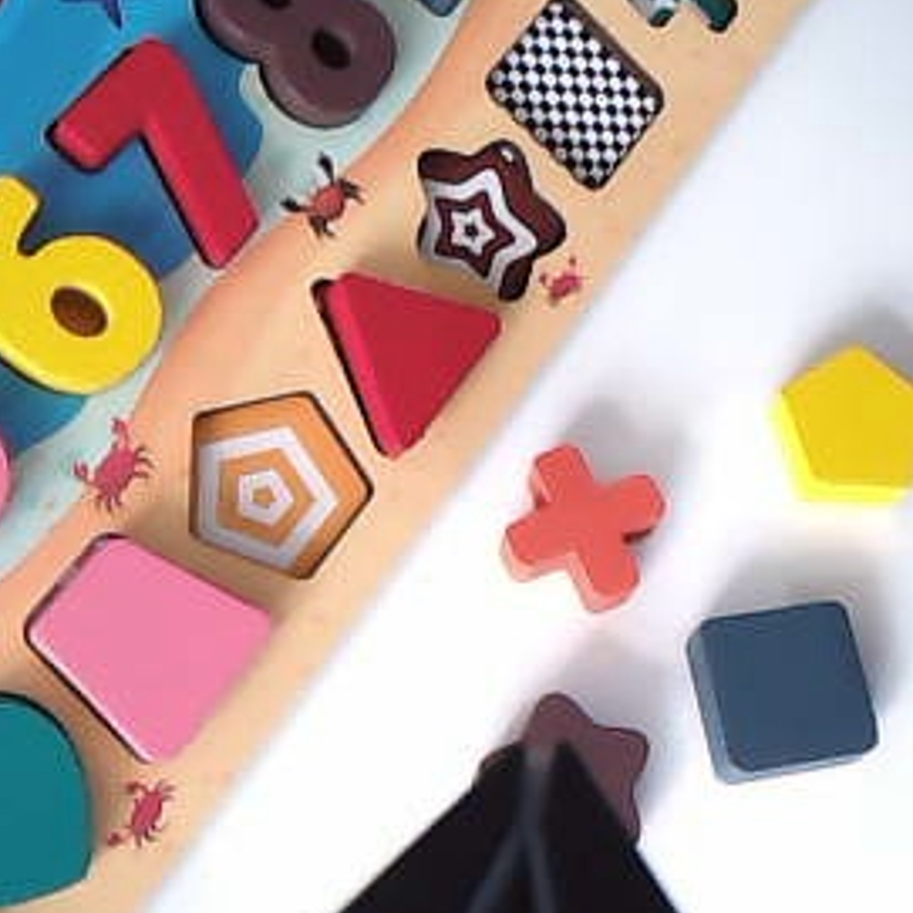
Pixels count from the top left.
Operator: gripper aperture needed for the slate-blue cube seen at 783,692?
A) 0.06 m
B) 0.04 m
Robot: B)
